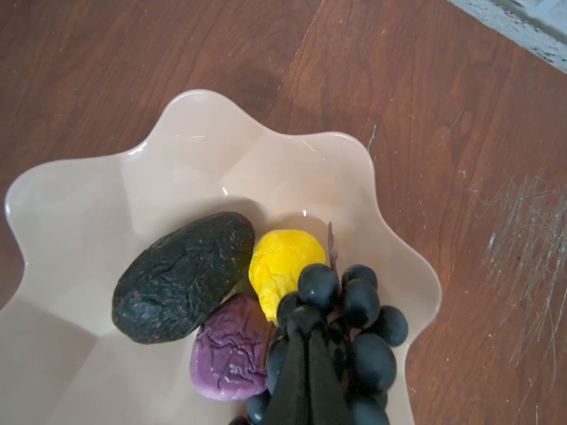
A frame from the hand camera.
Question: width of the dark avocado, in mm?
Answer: 53

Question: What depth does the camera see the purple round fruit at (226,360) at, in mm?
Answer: 137

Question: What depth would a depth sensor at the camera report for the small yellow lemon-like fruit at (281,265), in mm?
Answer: 151

